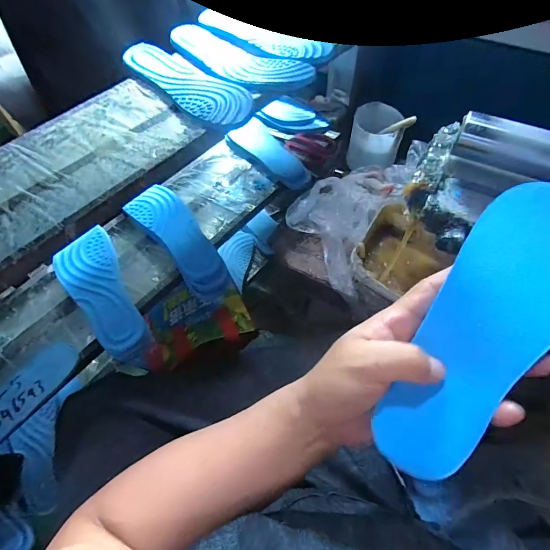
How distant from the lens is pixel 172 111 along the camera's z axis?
46.6 centimetres

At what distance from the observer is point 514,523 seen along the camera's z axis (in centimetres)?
58.6

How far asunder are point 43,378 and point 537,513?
848mm

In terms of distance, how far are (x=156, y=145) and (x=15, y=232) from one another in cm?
18.4

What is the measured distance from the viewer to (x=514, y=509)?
0.597 m

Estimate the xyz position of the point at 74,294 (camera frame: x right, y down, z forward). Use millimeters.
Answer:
(-302, 30, 494)

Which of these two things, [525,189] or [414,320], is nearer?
[414,320]

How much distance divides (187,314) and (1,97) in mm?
804

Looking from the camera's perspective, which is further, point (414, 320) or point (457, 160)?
point (457, 160)

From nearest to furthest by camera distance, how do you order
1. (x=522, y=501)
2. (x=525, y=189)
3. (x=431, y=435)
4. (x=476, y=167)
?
(x=431, y=435), (x=525, y=189), (x=476, y=167), (x=522, y=501)

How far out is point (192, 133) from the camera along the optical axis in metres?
0.427

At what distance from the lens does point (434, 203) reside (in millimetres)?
312

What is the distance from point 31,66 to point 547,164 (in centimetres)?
100.6

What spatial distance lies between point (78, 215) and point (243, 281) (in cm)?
41.8

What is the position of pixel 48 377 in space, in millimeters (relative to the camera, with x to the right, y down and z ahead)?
(-325, 147, 469)

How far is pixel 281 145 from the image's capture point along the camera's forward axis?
0.686m

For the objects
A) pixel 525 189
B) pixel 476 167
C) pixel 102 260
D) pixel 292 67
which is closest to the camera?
pixel 525 189

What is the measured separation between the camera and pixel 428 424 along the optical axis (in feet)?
0.739

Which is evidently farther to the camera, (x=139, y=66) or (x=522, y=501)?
(x=522, y=501)

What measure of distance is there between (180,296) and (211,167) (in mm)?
279

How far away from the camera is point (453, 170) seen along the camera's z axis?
0.332 meters

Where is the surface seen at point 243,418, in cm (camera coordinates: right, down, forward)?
(-2.6, 12.0, 27.3)

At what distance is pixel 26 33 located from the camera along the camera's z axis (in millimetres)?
714
